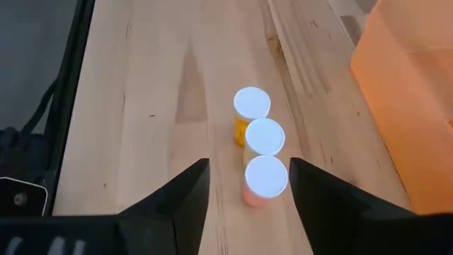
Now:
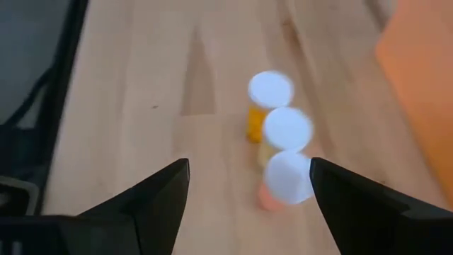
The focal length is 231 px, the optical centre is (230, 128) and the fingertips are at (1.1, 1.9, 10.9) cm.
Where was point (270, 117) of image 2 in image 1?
[250, 126]
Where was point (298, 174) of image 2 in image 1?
[275, 175]
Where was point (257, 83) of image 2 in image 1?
[239, 99]
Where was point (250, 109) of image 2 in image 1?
[236, 118]
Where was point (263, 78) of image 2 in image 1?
[245, 93]
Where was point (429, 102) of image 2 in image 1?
[391, 110]
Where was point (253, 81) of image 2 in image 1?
[237, 97]
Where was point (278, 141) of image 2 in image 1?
[256, 147]
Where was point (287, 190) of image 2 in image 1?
[264, 188]
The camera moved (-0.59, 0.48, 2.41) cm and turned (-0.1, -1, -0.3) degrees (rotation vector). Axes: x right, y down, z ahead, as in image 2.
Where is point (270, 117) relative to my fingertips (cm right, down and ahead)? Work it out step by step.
Same point in image 1: (250, 126)
Lens distortion: small
Without the rotation = (250, 126) rotated by (0.1, 1, 0.3) degrees = (254, 126)
Disparity in x = 254 - 270 = -16 px
Pixels from centre = 254 - 230 = 24 px
Depth = (focal length * move right - pixels from centre * move ahead) / disparity = (231 * (-0.59) - 24 * 2.41) / (-16) = (-136.29 - 57.84) / (-16) = -194.13 / (-16) = 12.1 cm
Right of the camera = (x - centre x) * depth / focal length = (270 - 230) * 12.1 / 231 = 2.1 cm
Down from the camera = (y - centre y) * depth / focal length = (117 - 128) * 12.1 / 231 = -0.6 cm
From the fingertips = (right, down, depth) - fingertips = (2.1, -0.6, 12.1) - (1.1, 1.9, 10.9) = (1.0, -2.5, 1.2) cm
Between the fingers? no
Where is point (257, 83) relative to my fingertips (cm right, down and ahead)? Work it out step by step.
Same point in image 1: (239, 99)
Lens distortion: small, but there's too little parallax to triangulate reliably
Depth by eye: about 13.5 cm
Right of the camera = (x - centre x) * depth / focal length = (257 - 230) * 13.5 / 231 = 1.6 cm
Down from the camera = (y - centre y) * depth / focal length = (83 - 128) * 13.5 / 231 = -2.6 cm
From the fingertips = (right, down, depth) - fingertips = (1.6, -2.6, 13.5) - (1.1, 1.9, 10.9) = (0.5, -4.5, 2.6) cm
Between the fingers? no
